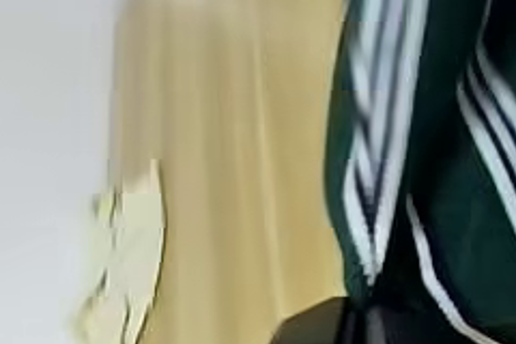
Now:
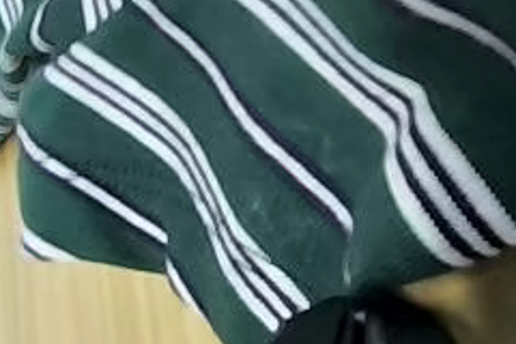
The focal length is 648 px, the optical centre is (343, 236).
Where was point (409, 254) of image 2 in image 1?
moved
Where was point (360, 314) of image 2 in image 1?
on the gripper
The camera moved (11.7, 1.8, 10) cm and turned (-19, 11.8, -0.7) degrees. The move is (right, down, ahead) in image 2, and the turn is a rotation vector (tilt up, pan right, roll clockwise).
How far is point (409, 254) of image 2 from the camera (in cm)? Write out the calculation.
Match in image 1: it moved, so can't triangulate
Estimated depth ≈ 8.7 cm
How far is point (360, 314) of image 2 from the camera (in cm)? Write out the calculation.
Match in image 1: it moves with the camera, so can't triangulate
Estimated depth ≈ 8.4 cm
